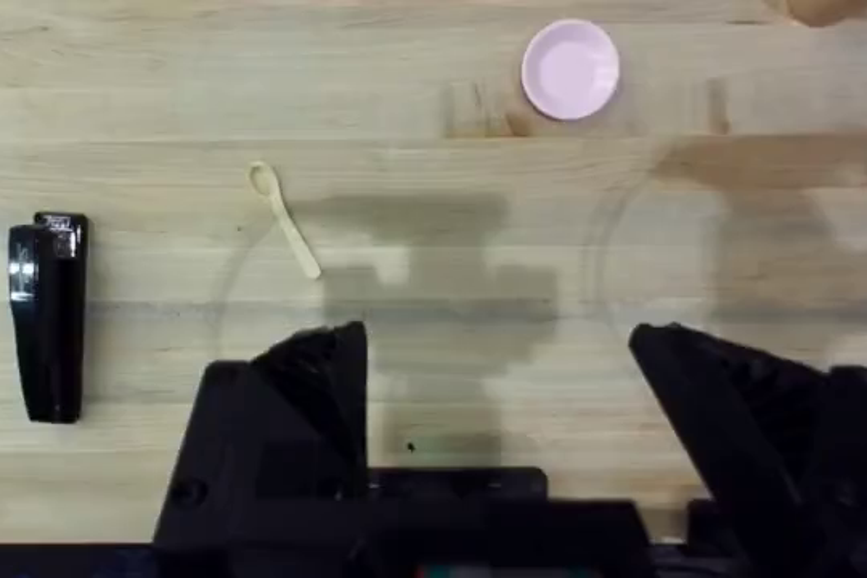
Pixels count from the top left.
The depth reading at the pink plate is 48.1 cm.
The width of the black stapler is 5.4 cm.
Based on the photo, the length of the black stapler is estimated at 17.6 cm.
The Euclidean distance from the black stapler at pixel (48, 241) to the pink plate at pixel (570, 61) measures 44.6 cm.
